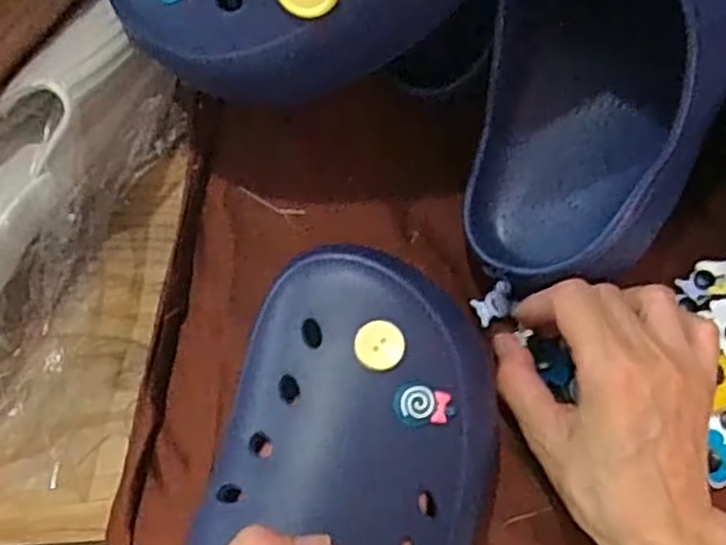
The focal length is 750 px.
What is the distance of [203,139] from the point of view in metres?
0.44

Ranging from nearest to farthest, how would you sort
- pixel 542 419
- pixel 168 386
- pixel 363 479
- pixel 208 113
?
pixel 363 479
pixel 542 419
pixel 168 386
pixel 208 113

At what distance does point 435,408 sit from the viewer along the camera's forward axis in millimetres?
308

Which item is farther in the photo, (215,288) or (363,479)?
(215,288)

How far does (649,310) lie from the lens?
13.81 inches

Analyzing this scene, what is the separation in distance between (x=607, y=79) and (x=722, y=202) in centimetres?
10.3

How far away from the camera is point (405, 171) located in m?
0.45

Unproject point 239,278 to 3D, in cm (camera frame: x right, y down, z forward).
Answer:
(-6.8, 0.3, 41.3)

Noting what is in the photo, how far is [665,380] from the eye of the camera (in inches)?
12.65

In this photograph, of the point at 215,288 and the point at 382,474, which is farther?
the point at 215,288

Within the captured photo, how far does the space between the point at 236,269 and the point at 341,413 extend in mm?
139

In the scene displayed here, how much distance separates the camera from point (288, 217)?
1.396ft

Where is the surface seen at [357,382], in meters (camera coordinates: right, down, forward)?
(-0.002, 0.045, 0.308)

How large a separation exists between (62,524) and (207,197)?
18.7cm

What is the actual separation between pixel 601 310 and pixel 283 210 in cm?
18.5

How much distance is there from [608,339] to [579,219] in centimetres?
7.7

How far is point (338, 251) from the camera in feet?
1.09

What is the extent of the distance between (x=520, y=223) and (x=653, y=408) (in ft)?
0.39

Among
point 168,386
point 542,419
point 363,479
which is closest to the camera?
point 363,479

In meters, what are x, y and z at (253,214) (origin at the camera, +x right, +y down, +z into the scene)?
(-0.062, -0.033, 0.427)

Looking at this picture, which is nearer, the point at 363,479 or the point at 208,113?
the point at 363,479

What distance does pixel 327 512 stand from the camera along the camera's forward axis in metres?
0.29

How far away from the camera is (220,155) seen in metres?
0.44
